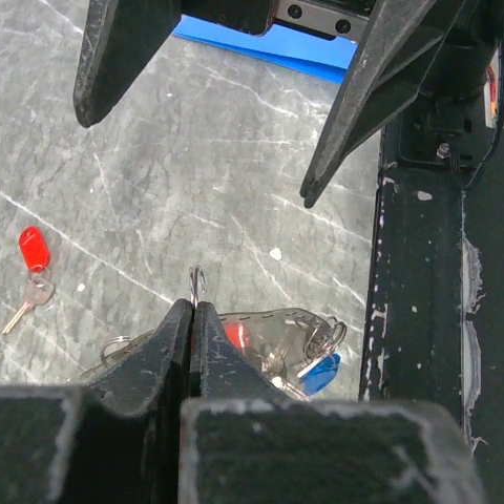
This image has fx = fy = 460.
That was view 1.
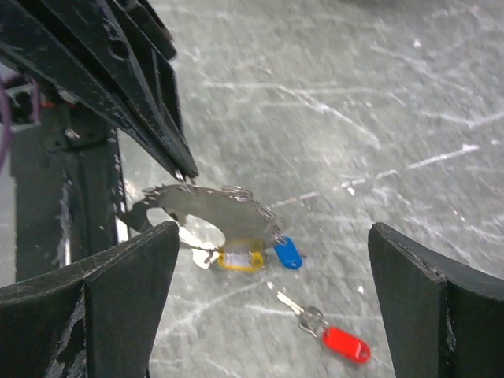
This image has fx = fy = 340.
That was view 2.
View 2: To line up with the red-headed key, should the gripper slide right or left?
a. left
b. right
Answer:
b. right
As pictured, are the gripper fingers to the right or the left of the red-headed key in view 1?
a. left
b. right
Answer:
b. right
